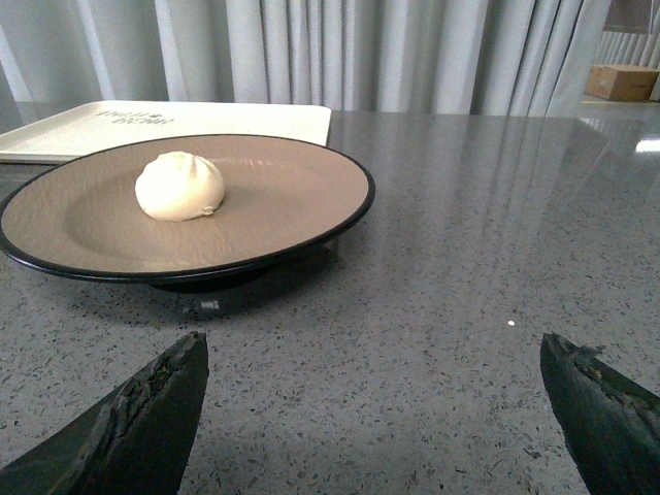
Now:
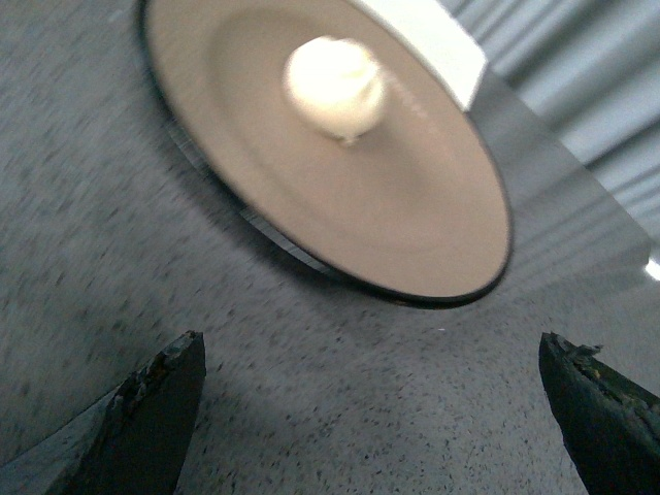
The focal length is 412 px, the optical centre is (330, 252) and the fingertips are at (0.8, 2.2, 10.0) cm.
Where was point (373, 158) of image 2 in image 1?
[244, 210]
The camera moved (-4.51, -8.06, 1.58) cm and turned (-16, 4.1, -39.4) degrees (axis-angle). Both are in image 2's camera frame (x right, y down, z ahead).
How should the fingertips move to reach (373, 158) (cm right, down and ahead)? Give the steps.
Same point in image 1: (244, 210)
Lens distortion: small
Without the rotation = (244, 210) rotated by (16, -4.1, 39.4) degrees = (298, 33)
Parallax in y = 33 − 158 = -125 px
Pixels from centre = 33 − 252 = -219 px
Depth = (focal length × move down − pixels from centre × move ahead) / parallax = (412 × (-8.06) − (-219) × 1.58) / (-125) = (-3320.72 − (-346.02)) / (-125) = -2974.7 / (-125) = 23.8 cm
Right of the camera = (x − centre x) × depth / focal length = (373 − 330) × 23.8 / 412 = 2.5 cm
Down from the camera = (y − centre y) × depth / focal length = (158 − 252) × 23.8 / 412 = -5.4 cm
Offset = (right, down, depth) − fingertips = (2.5, -5.4, 23.8) − (0.8, 2.2, 10.0) = (1.7, -7.6, 13.8) cm
Between the fingers? no
